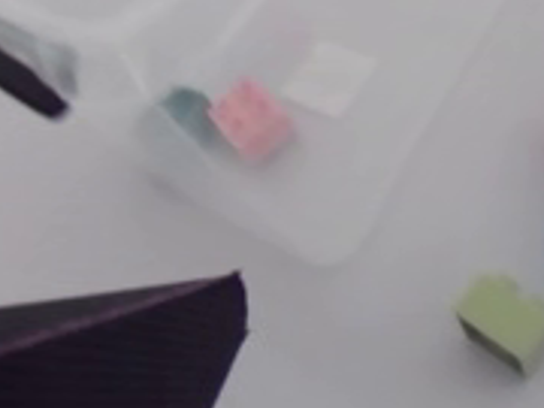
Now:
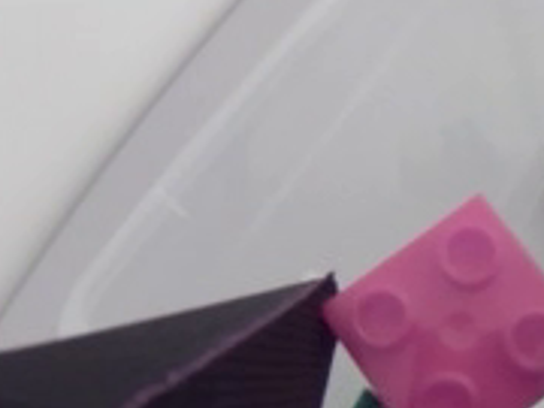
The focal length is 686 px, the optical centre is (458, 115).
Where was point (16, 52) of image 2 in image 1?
out of view
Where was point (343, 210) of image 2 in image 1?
out of view
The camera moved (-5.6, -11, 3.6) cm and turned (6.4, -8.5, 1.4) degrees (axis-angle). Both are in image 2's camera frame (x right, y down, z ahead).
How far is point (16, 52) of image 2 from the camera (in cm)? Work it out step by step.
In image 1: out of view, so can't triangulate
Depth ~ 45.6 cm
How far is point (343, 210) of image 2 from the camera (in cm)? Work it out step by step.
In image 1: out of view, so can't triangulate
Depth ~ 30.3 cm
